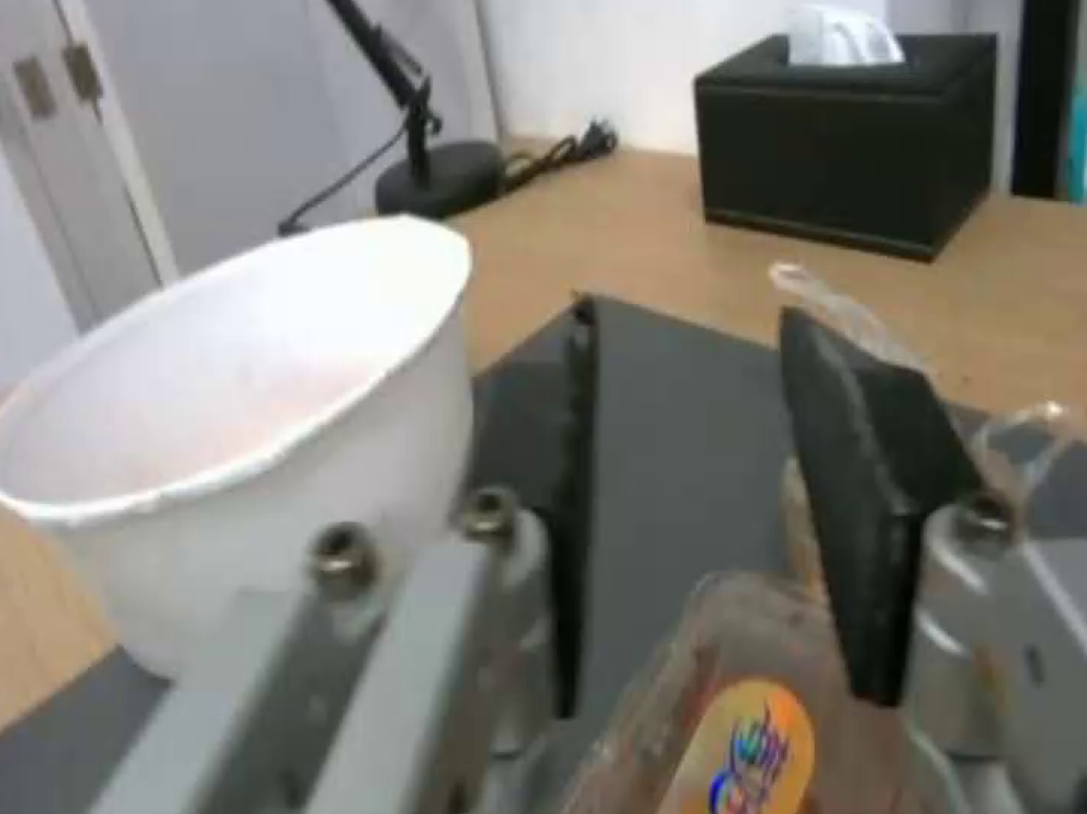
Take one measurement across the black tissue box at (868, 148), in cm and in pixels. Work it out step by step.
Actual size ≈ 22.4 cm
Edge pixels: (700, 148), (990, 148)
Size in the image = 990 − 700 = 290 px
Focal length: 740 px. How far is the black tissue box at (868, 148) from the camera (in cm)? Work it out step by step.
Distance = focal length × actual size / size in the image = 740 × 22.4 / 290 = 57.2 cm
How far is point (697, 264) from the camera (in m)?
0.583
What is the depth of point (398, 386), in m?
0.314
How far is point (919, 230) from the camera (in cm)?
51.8
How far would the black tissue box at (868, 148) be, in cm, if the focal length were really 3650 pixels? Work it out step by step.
Distance = focal length × actual size / size in the image = 3650 × 22.4 / 290 = 281.9 cm
